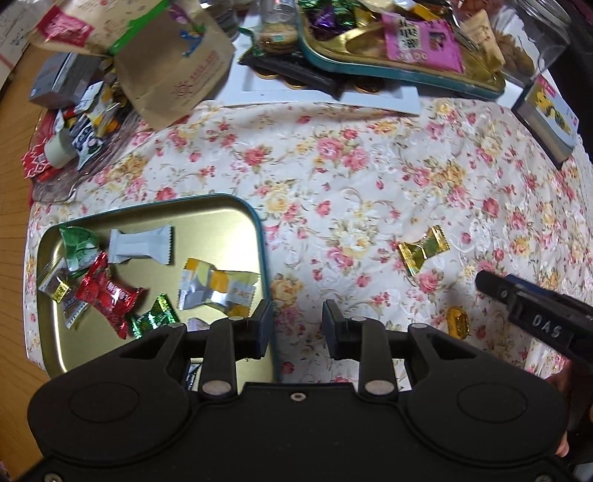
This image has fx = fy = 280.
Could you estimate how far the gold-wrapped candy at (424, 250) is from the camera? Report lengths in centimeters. 24.8 centimeters
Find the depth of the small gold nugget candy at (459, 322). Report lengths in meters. 0.247 meters
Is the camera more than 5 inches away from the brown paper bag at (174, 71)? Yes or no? yes
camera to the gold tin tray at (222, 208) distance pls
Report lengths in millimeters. 268 millimeters
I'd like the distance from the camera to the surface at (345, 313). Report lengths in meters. 0.256 meters
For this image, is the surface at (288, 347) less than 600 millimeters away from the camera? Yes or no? yes
